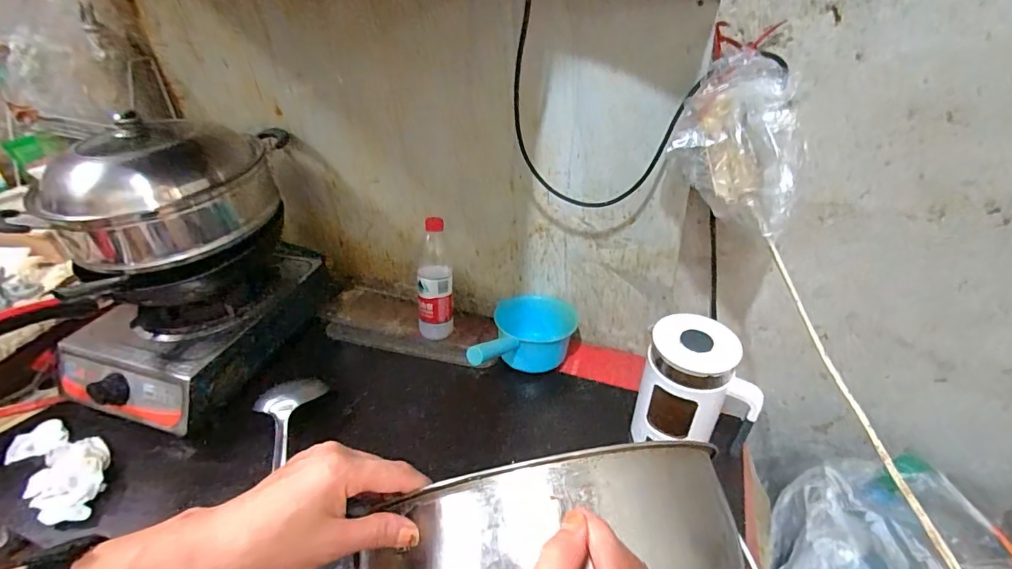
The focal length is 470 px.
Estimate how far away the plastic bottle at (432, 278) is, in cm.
84.7
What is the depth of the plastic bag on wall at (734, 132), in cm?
54.6
